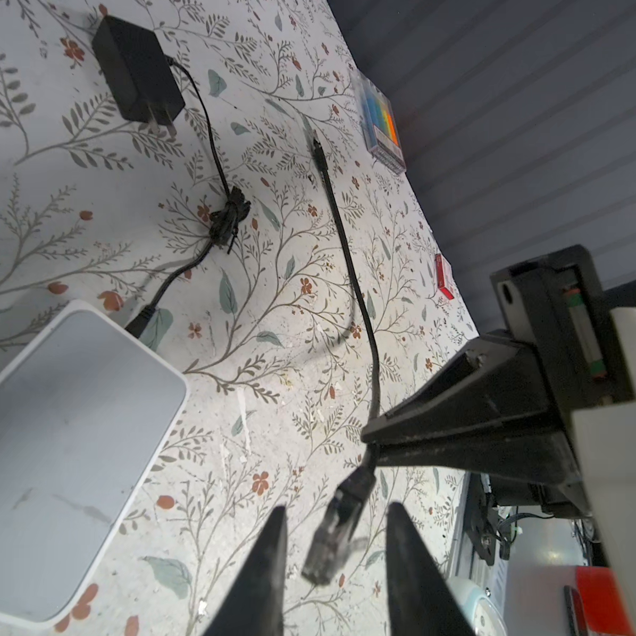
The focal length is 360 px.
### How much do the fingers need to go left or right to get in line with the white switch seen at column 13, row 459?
left 118 millimetres

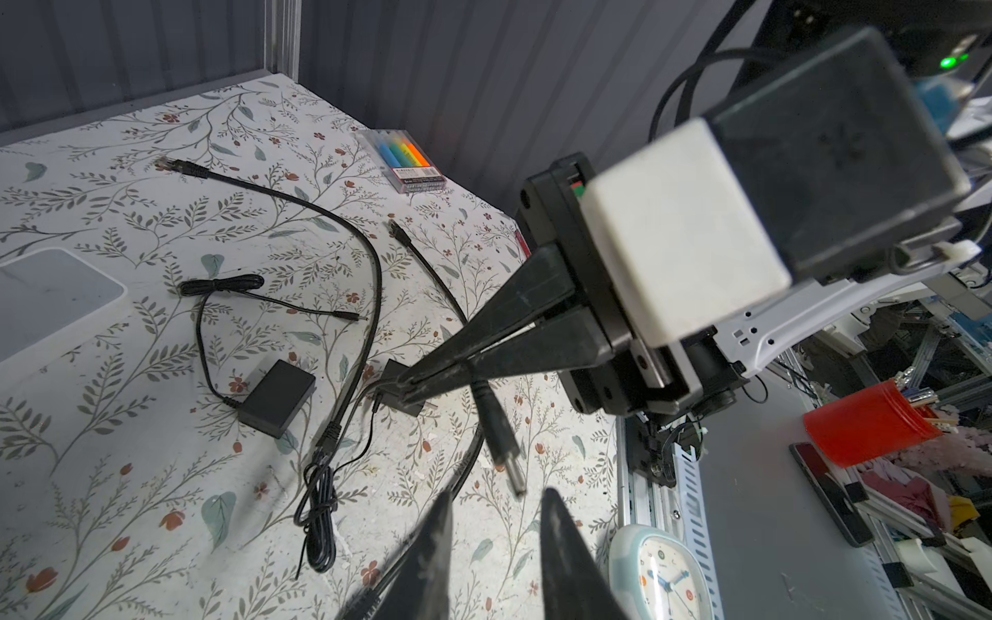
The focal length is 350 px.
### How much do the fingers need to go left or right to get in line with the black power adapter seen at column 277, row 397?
left 176 millimetres

